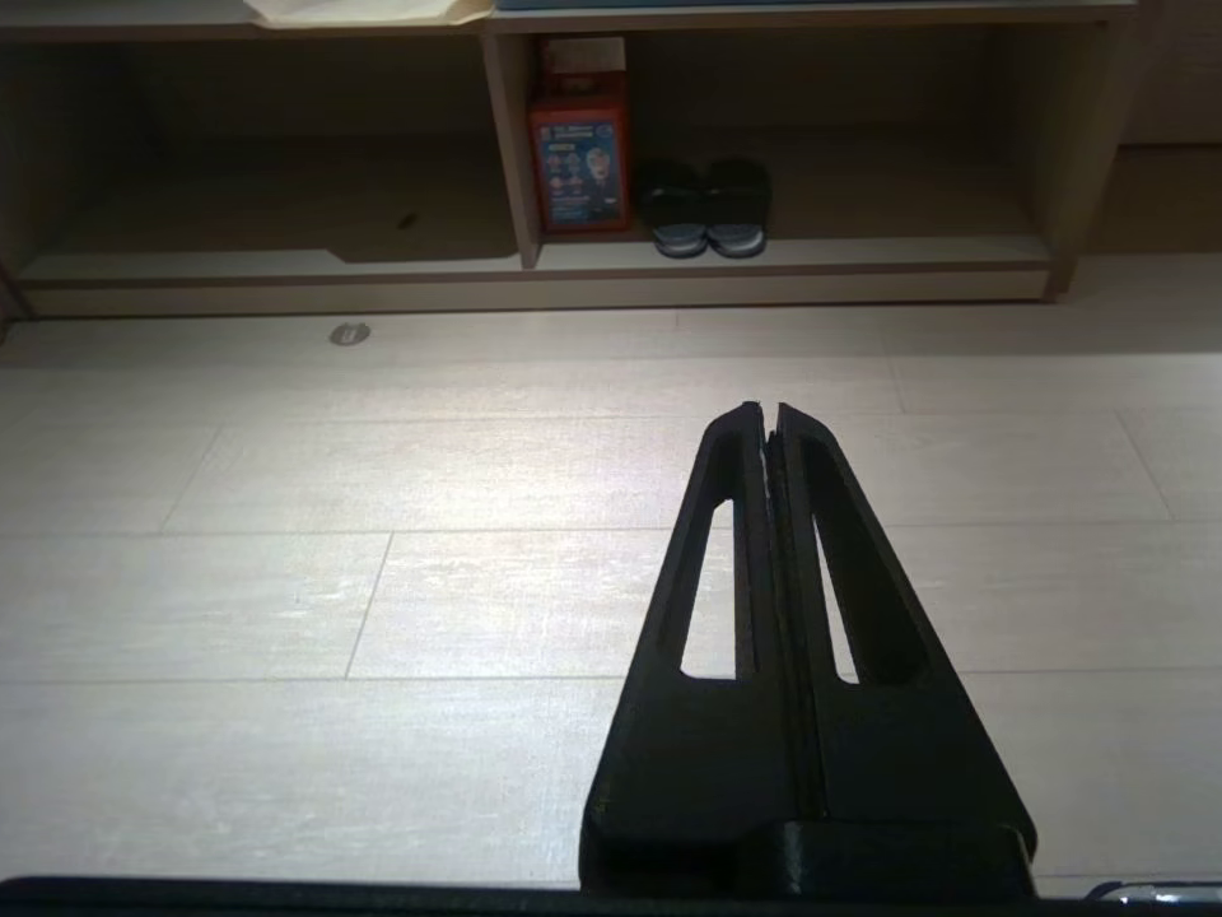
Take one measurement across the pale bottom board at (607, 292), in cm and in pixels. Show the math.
Real span ≈ 157.0 cm
Edges: (31, 303), (1045, 284)
Span in pixels = √((1045 − 31)² + (303 − 284)²) = 1014 px
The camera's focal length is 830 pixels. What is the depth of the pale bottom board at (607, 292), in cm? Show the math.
Depth = focal length × real span / span in pixels = 830 × 157.0 / 1014 = 128.5 cm
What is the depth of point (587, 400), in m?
1.144
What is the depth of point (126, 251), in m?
1.300
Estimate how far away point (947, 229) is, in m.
1.305
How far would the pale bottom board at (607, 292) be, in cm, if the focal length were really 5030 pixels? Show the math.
Depth = focal length × real span / span in pixels = 5030 × 157.0 / 1014 = 778.8 cm
